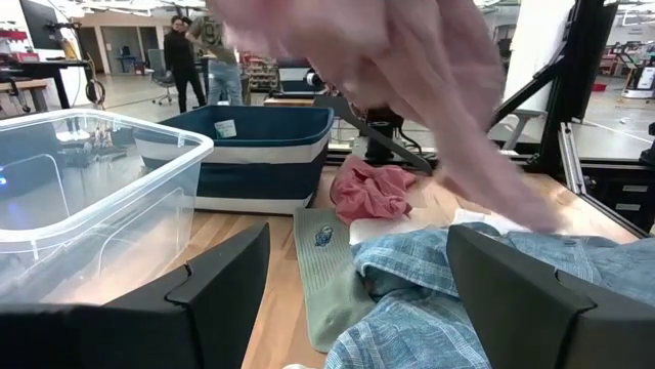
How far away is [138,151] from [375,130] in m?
0.486

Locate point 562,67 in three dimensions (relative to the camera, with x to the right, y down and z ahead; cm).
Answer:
(50.6, -26.0, 71.3)

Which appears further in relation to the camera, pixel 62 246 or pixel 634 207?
pixel 634 207

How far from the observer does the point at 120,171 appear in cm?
48.0

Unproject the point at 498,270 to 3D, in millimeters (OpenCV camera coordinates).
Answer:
(39, 19, 77)

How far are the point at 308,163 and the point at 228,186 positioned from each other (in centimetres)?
13.7

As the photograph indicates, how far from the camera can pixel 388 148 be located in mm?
770

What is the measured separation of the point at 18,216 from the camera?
15.06 inches

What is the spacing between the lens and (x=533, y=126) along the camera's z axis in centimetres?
82.9

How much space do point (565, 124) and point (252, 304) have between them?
88.9 cm

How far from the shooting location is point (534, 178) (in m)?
0.774

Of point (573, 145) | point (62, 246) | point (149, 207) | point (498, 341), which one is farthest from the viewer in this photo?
point (573, 145)

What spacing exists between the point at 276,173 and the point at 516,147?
0.681m

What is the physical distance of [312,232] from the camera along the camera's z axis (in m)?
0.501

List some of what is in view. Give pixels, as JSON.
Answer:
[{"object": "olive green cloth", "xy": [328, 269]}]

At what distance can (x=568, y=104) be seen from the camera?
29.53 inches

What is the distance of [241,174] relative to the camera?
529mm

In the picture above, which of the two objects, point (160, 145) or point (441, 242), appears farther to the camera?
point (160, 145)
